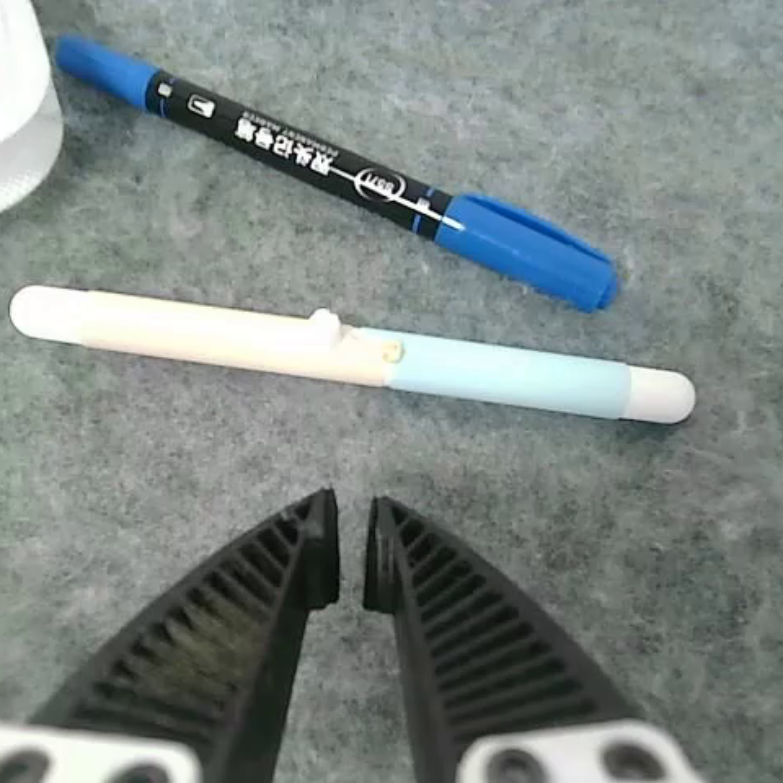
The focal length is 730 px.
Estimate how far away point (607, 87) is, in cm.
18.5
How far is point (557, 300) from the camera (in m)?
0.167
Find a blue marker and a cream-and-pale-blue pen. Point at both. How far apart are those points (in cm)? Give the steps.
Blue marker: at (333, 172), depth ≈ 16.8 cm
Cream-and-pale-blue pen: at (349, 351), depth ≈ 15.2 cm
Offset across the image ≈ 4.2 cm
Depth offset = 16.8 − 15.2 = 1.6 cm
Total distance = √(offset across the image² + depth offset²) = √(4.2² + 1.6²) = 4.5 cm
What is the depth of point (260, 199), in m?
0.172
